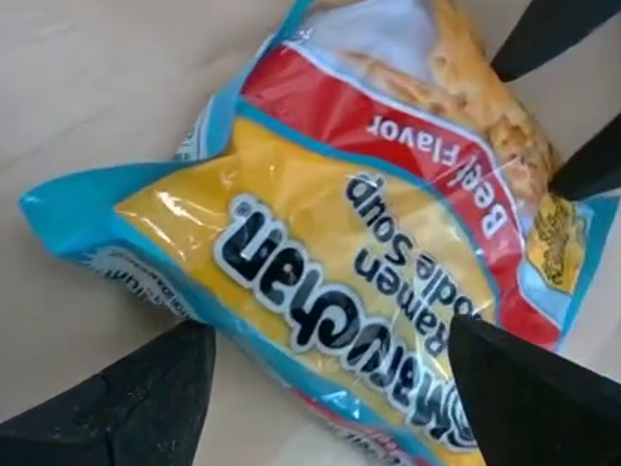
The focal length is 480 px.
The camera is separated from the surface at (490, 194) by 0.131 m.
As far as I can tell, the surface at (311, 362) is 0.107 m from the camera.
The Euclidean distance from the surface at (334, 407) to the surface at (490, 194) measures 0.069 m.
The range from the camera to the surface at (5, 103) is 0.091 m.
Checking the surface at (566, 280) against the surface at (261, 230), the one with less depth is the surface at (261, 230).
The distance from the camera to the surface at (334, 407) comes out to 0.113 m.
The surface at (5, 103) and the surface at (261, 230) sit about 0.056 m from each other.
